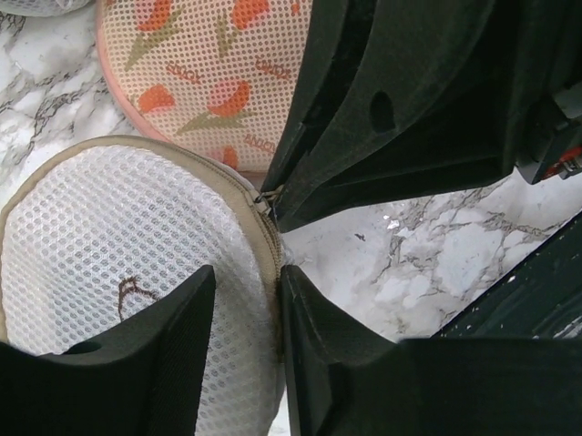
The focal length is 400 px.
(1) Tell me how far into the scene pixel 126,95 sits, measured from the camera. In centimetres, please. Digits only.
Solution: 23.2
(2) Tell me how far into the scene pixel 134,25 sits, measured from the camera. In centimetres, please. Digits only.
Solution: 23.2
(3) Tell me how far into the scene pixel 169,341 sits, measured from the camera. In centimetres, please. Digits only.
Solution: 7.5
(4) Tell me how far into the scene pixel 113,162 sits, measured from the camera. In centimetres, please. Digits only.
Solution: 14.9
